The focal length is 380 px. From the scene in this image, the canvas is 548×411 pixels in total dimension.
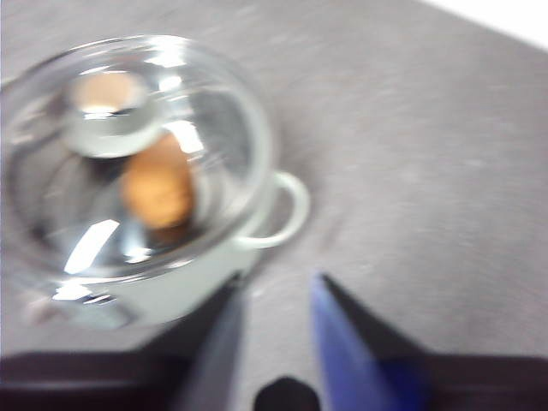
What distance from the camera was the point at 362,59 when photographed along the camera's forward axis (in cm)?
58.1

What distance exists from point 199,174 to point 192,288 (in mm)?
157

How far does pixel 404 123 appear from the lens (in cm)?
52.6

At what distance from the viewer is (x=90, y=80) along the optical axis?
27.6cm

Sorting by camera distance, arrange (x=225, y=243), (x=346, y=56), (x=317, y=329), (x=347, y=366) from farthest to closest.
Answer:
(x=346, y=56)
(x=225, y=243)
(x=317, y=329)
(x=347, y=366)

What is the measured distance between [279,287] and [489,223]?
10.26 inches

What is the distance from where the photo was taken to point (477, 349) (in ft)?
1.274

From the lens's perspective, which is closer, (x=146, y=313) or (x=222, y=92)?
(x=146, y=313)

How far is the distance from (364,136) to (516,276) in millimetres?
241

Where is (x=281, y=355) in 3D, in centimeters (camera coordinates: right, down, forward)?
(0.0, 14.7, 37.6)

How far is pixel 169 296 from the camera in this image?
0.309 meters

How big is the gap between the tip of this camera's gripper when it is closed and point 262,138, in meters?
0.208

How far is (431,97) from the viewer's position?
551 millimetres

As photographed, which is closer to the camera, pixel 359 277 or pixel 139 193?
pixel 139 193

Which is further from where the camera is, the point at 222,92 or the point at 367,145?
the point at 367,145

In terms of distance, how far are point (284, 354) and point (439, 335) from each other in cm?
15.9

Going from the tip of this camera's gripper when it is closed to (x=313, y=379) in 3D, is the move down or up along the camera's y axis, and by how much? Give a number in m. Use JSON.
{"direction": "down", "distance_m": 0.141}

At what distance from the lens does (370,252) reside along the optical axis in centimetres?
43.4

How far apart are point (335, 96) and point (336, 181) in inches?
5.54

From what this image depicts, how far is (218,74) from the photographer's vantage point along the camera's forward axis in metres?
0.363

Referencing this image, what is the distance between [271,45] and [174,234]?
13.87 inches

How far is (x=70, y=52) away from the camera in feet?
1.159

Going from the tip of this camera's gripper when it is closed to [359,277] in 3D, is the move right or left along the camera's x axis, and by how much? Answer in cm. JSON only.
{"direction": "right", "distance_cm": 8.5}

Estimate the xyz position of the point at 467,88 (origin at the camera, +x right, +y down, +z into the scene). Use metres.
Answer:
(0.270, -0.168, 0.563)

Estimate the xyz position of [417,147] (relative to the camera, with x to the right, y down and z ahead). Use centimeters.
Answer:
(17.9, -7.4, 50.7)

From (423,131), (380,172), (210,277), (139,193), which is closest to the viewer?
(210,277)

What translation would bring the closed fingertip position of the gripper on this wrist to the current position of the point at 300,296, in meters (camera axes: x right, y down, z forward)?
(0.020, 0.071, 0.272)
